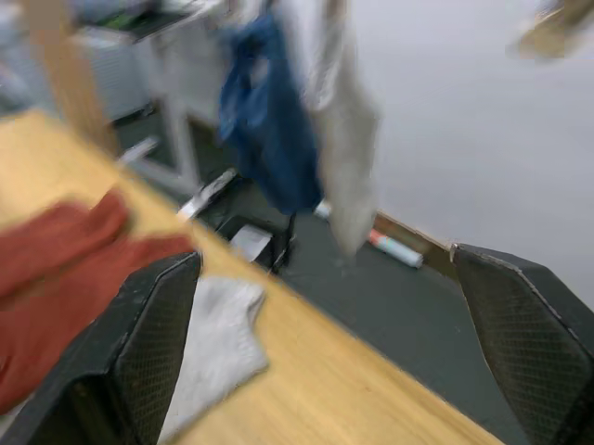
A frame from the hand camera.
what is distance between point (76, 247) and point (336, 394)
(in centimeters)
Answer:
about 24.4 cm
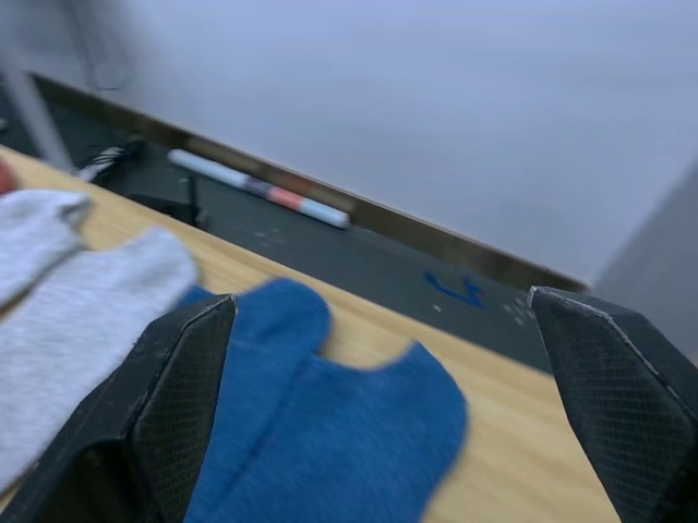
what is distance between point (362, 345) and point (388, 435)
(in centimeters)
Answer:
about 6.1 cm
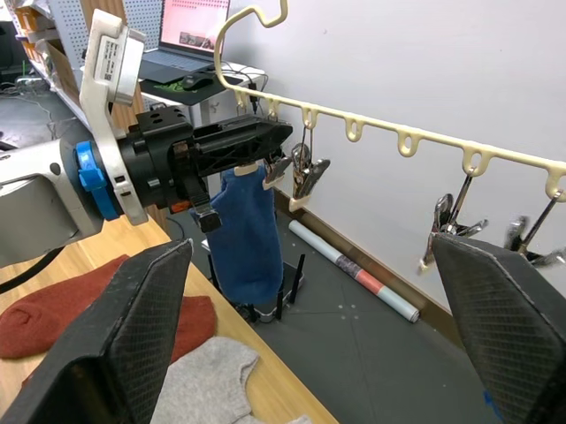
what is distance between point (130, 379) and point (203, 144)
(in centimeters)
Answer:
about 16.4 cm
